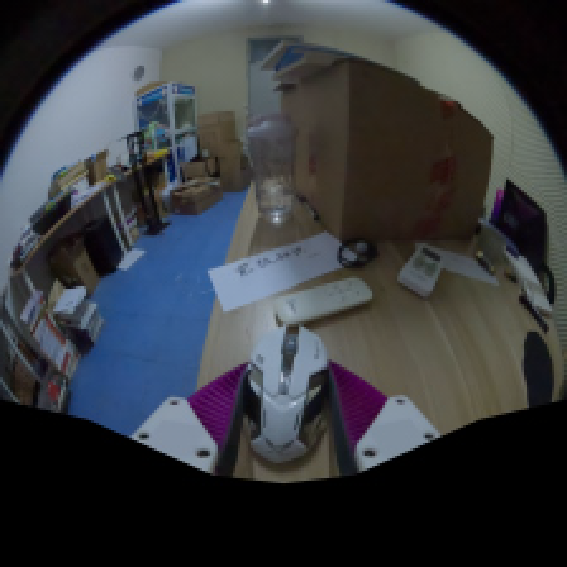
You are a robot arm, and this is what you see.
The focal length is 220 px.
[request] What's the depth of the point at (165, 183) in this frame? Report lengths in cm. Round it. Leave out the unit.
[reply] 237
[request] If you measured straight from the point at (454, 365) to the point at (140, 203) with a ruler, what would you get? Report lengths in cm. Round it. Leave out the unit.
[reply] 279
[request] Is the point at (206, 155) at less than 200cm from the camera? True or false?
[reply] false
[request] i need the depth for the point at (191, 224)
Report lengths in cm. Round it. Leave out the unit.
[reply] 211
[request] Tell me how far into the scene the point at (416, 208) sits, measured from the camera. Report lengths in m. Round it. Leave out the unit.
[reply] 0.33
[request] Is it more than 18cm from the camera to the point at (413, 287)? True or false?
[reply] true
